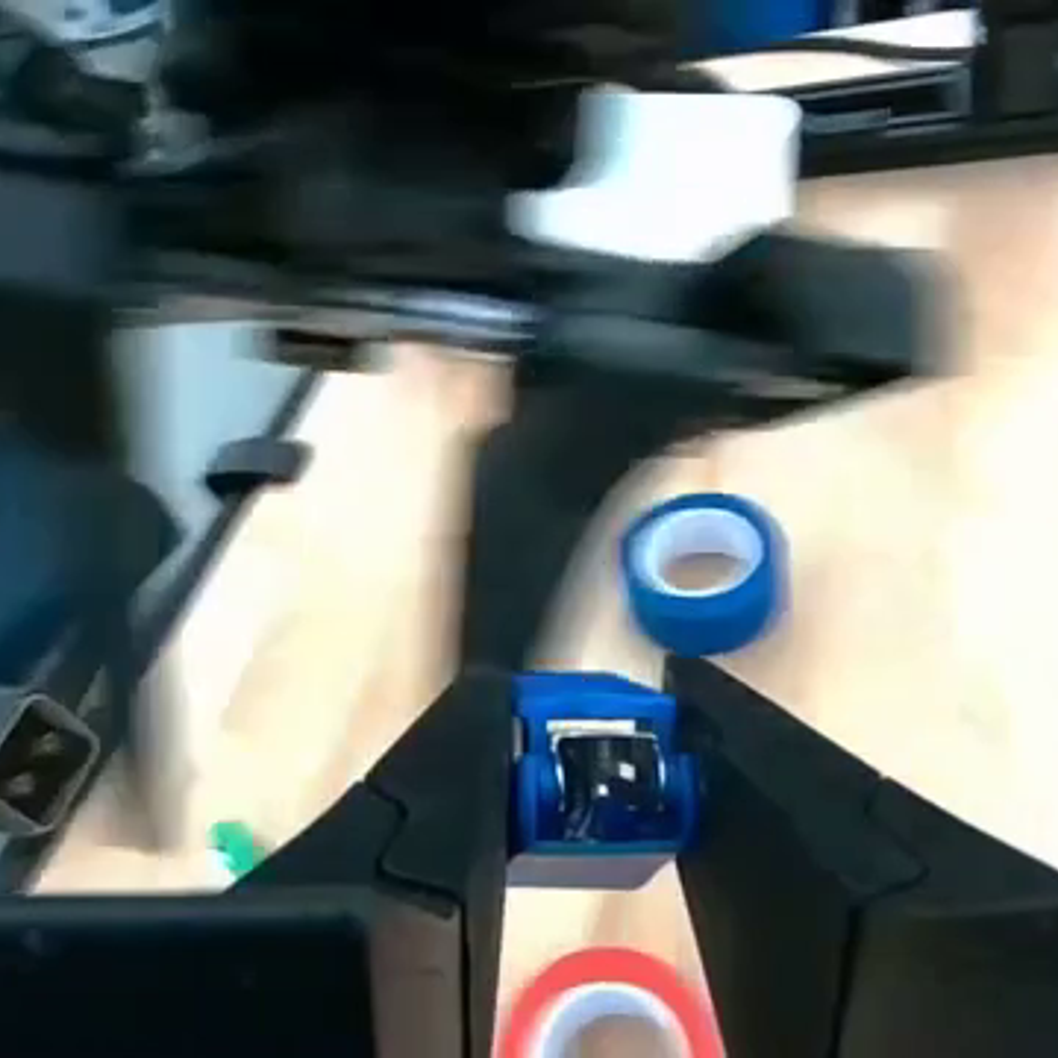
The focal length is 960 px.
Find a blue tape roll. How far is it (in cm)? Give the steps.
Pixel: (706, 618)
Edges: (624, 574), (786, 574)
Span in the image = 786 - 624 = 162 px
Physical span ~ 5.8 cm
Distance from the camera = focal length * physical span / span in the image = 960 * 5.8 / 162 = 34.4 cm
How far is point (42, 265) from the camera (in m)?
0.112
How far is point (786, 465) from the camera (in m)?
0.402
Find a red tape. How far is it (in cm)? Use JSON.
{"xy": [601, 983], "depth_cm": 26.4}
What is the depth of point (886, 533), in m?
0.365
